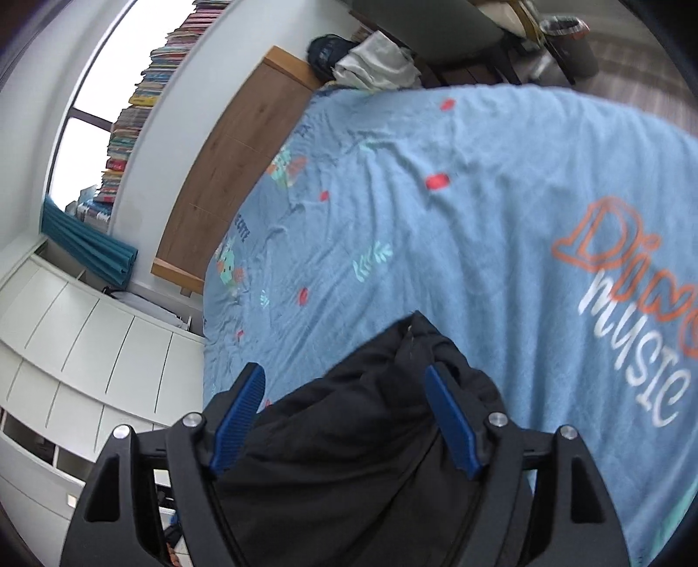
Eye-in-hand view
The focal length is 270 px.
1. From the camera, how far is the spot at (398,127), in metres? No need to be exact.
0.54 m, roughly.
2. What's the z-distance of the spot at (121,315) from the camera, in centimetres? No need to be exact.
I'd say 127 cm.
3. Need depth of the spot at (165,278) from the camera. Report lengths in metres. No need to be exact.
It's 1.49 m away.
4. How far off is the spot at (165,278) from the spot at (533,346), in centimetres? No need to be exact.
Around 188 cm.
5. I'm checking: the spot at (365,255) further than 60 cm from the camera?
Nope.
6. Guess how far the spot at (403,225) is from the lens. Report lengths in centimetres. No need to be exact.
Maybe 39 cm.
